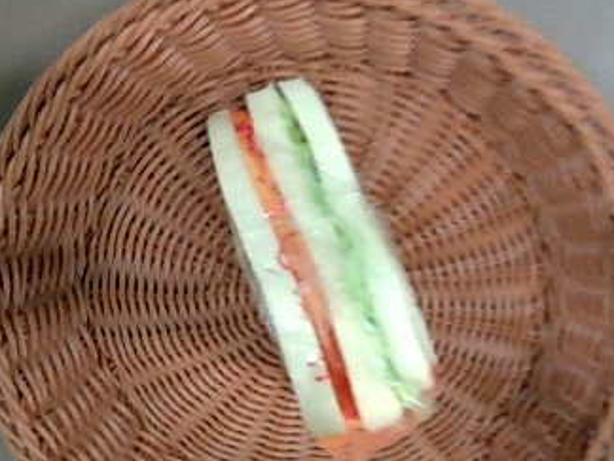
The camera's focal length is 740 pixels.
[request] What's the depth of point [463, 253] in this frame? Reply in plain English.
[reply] Depth: 33.2 centimeters.
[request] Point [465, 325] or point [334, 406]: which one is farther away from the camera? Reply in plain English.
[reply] Point [465, 325], I'd say.
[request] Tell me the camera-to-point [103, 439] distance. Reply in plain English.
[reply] I'd say 35.3 centimeters.
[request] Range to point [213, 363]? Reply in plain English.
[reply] The depth is 35.7 centimeters.
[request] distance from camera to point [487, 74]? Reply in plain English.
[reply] Roughly 29.1 centimeters.
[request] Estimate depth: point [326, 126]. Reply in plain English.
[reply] The camera is 28.4 centimeters from point [326, 126].
